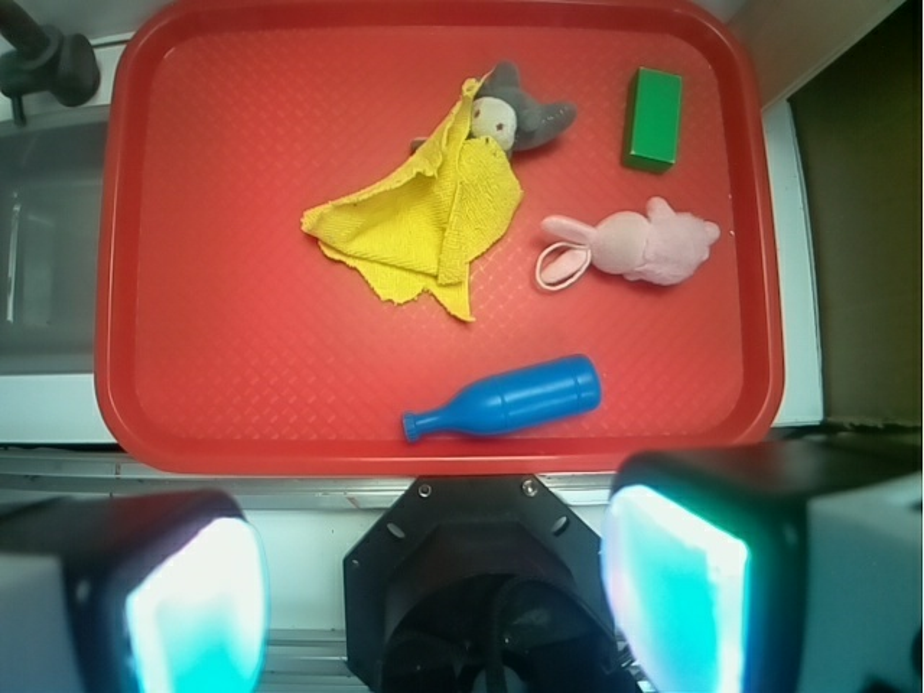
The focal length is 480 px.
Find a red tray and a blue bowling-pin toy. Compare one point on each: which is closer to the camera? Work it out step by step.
Red tray: pixel (146, 289), depth ~ 28.1 cm
Blue bowling-pin toy: pixel (506, 399), depth ~ 25.4 cm
Comparison: 25.4 < 28.1
Closer: blue bowling-pin toy
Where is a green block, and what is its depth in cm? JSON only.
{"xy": [653, 119], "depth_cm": 27.8}
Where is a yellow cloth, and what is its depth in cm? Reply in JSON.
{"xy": [426, 217], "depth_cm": 27.2}
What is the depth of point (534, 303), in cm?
28.4
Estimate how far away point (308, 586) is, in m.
0.278
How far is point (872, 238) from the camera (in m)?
0.255
